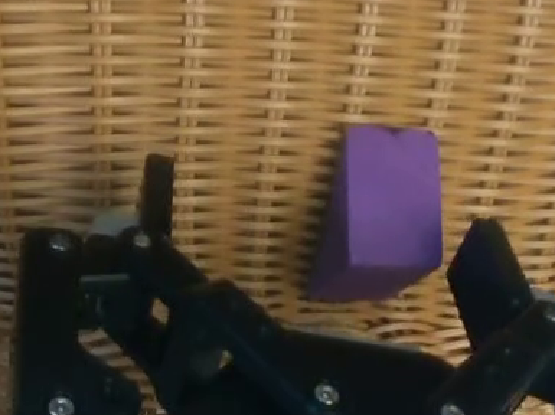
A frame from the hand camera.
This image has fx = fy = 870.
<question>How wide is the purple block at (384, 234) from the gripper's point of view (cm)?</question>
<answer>Roughly 3.2 cm</answer>
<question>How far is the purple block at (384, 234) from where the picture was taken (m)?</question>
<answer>Roughly 0.253 m</answer>
